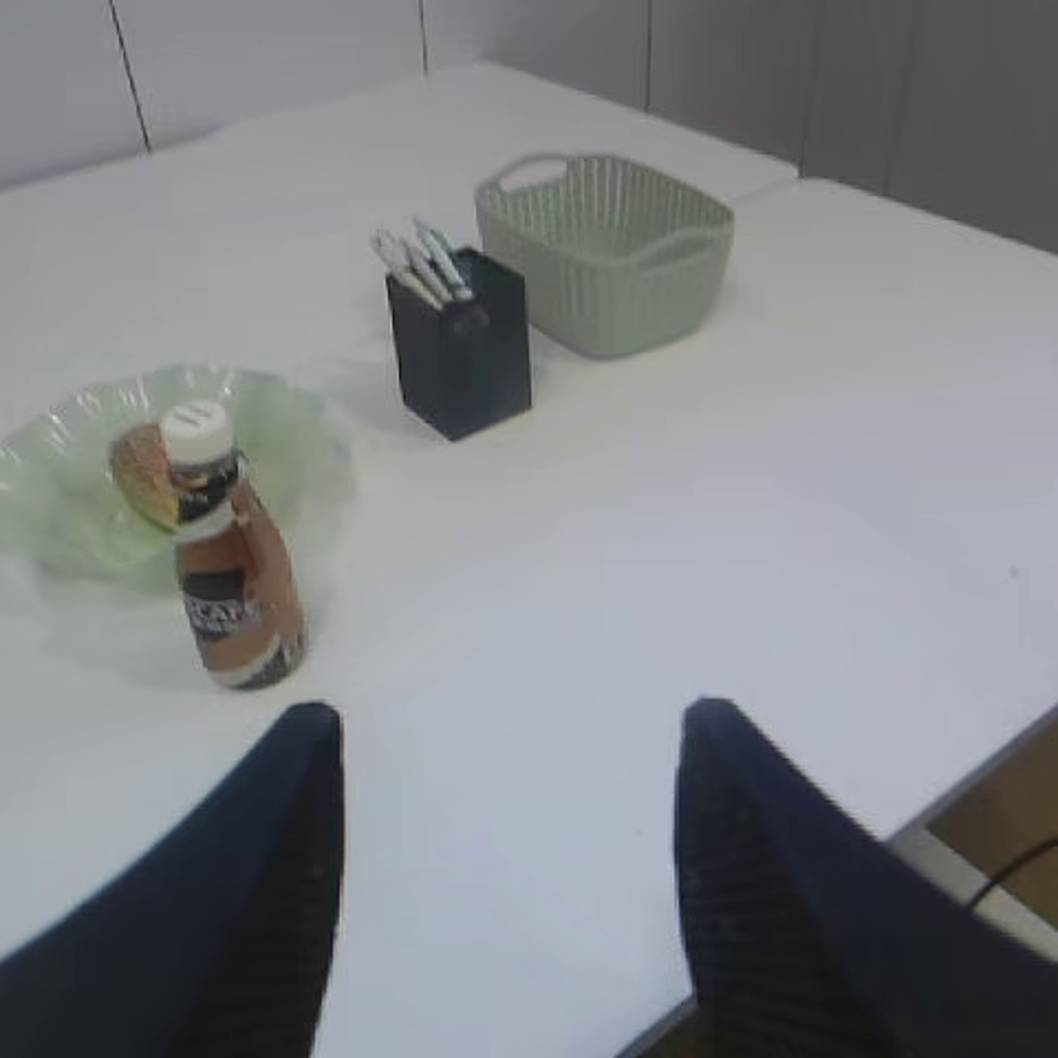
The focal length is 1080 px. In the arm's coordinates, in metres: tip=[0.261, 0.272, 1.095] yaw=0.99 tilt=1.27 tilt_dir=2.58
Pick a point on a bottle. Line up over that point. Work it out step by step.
Bottle: pixel (232, 556)
Going straight down, the gripper lands: below the picture
Error right in the picture ≈ -0.143 m
Error up in the picture ≈ 0.324 m
Picture right, in the arm's axes = (cos(yaw), sin(yaw)) = (cos(0.99), sin(0.99)) = (0.549, 0.836)
Picture up, in the arm's axes = (-sin(yaw), cos(yaw)) = (-0.836, 0.549)
Move = error right × picture right + error up × picture up = -0.143 × (0.549, 0.836) + 0.324 × (-0.836, 0.549) = (-0.349, 0.058) m
Goal = tip + move = (0.261, 0.272) + (-0.349, 0.058) = (-0.088, 0.330) m
Length of the move = √((-0.349)² + 0.058²) = 0.354 m
Lined up to begin with (within 0.02 m)? 0.354 ≥ 0.02, so no
